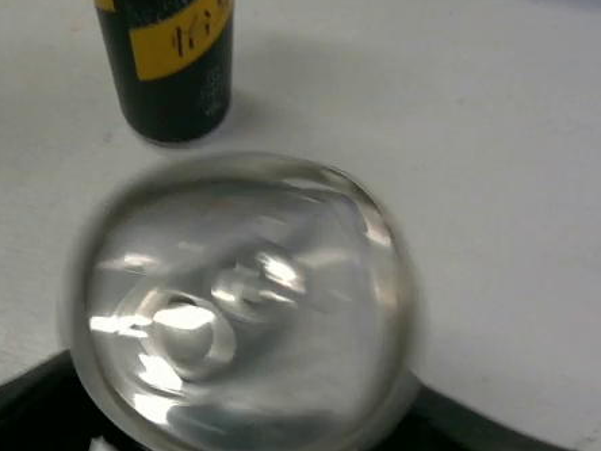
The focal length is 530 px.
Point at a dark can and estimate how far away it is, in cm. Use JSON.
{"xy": [165, 15], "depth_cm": 19.5}
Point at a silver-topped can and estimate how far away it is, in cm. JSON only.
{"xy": [240, 302], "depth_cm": 11.9}
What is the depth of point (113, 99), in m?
0.275
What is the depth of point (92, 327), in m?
0.116
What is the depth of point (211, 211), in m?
0.127
